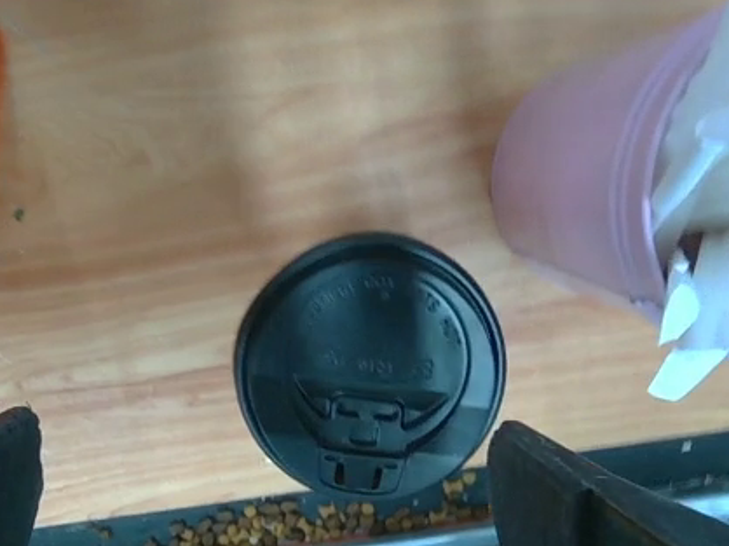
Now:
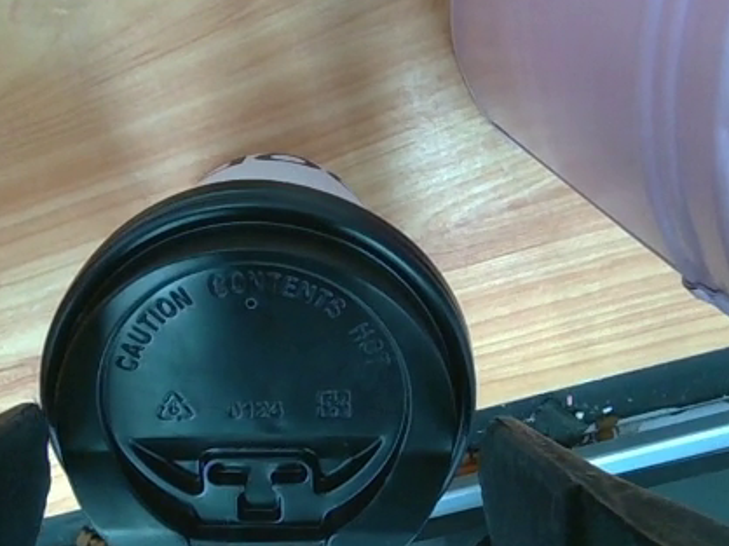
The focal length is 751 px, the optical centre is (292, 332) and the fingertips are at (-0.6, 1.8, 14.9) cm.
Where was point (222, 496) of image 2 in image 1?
[342, 423]
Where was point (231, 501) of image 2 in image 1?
[347, 428]
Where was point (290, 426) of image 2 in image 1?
[394, 380]
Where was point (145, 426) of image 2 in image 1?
[307, 369]
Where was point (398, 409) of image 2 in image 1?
[461, 376]
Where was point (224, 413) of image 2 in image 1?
[355, 366]
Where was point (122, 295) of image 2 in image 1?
[312, 277]
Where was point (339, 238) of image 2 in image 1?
[438, 267]
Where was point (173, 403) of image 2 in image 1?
[326, 356]
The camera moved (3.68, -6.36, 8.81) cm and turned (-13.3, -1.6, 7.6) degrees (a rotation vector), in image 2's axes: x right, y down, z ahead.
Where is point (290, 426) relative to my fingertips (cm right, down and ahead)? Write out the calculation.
Same point in image 1: (394, 380)
Lens distortion: small
Without the rotation = (394, 380) rotated by (13.3, 1.6, -7.6) degrees = (411, 189)
Disparity in y = 189 − 426 = -237 px
Pixels from centre = 189 − 332 = -143 px
Depth = (focal length × move down − pixels from centre × move ahead) ÷ disparity = (751 × (-6.36) − (-143) × 8.81) ÷ (-237) = (-4776.36 − (-1259.83)) ÷ (-237) = -3516.53 ÷ (-237) = 14.8 cm
Right of the camera = (x − centre x) × depth ÷ focal length = (290 − 292) × 14.8 ÷ 751 = 0.0 cm
Down from the camera = (y − centre y) × depth ÷ focal length = (426 − 332) × 14.8 ÷ 751 = 1.9 cm
Offset = (right, down, depth) − fingertips = (0.0, 1.9, 14.8) − (-0.6, 1.8, 14.9) = (0.6, 0.1, -0.1) cm
Between the fingers? yes
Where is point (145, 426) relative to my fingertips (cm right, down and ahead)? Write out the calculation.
Same point in image 1: (307, 369)
Lens distortion: small
Without the rotation = (307, 369) rotated by (13.3, 1.6, -7.6) degrees = (322, 190)
Disparity in y = 190 − 426 = -236 px
Pixels from centre = 190 − 332 = -142 px
Depth = (focal length × move down − pixels from centre × move ahead) ÷ disparity = (751 × (-6.36) − (-142) × 8.81) ÷ (-236) = (-4776.36 − (-1251.02)) ÷ (-236) = -3525.34 ÷ (-236) = 14.9 cm
Right of the camera = (x − centre x) × depth ÷ focal length = (145 − 292) × 14.9 ÷ 751 = -2.9 cm
Down from the camera = (y − centre y) × depth ÷ focal length = (426 − 332) × 14.9 ÷ 751 = 1.9 cm
Offset = (right, down, depth) − fingertips = (-2.9, 1.9, 14.9) − (-0.6, 1.8, 14.9) = (-2.3, 0.1, 0.0) cm
Between the fingers? maybe
